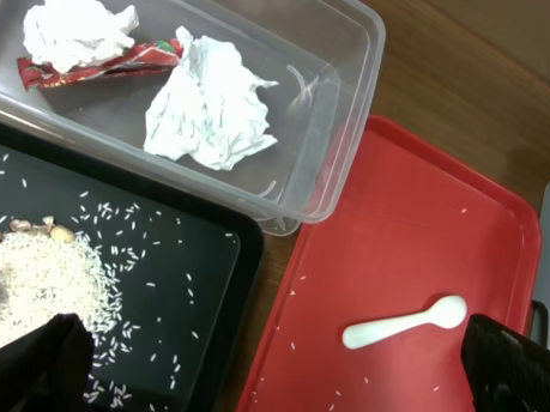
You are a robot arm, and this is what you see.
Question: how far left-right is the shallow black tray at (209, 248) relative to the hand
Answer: Something like 6.0 centimeters to the left.

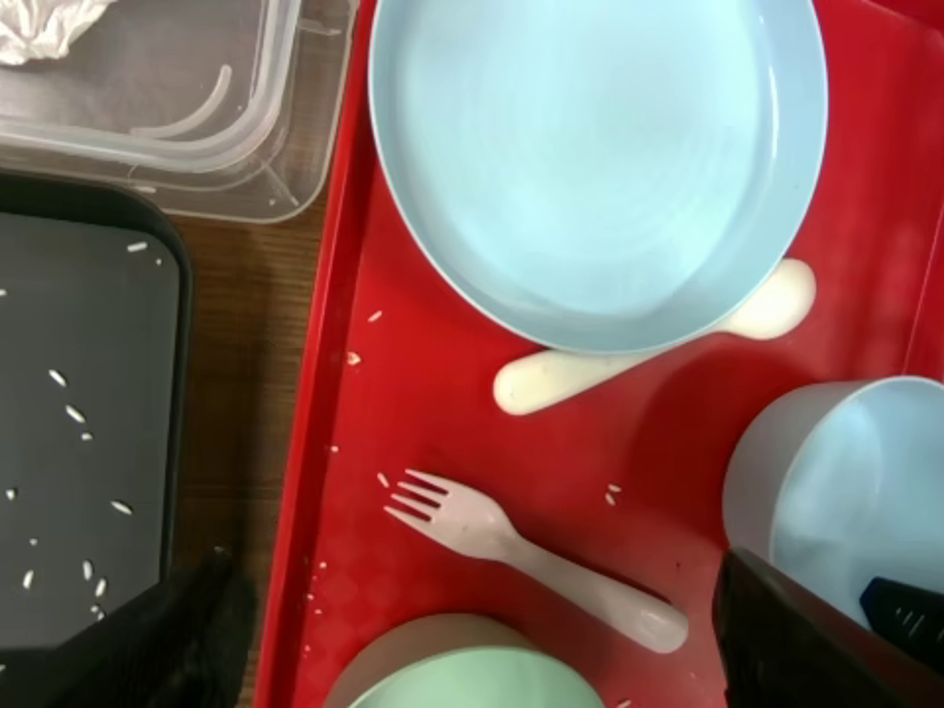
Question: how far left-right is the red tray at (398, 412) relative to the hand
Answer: Something like 3.2 centimeters to the left.

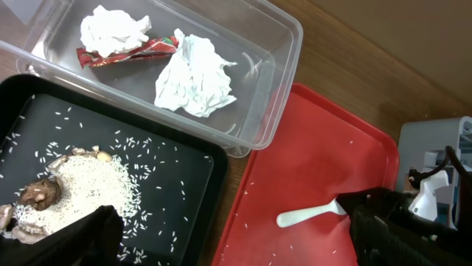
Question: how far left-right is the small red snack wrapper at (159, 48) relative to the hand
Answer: Something like 10.4 centimeters to the left.

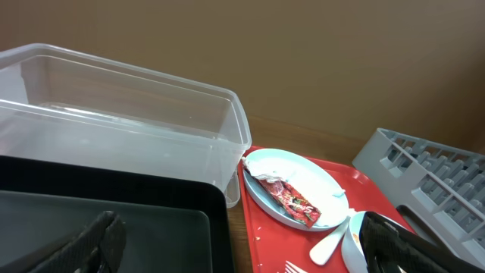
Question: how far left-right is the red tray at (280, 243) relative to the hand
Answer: Something like 4.9 centimeters to the right.

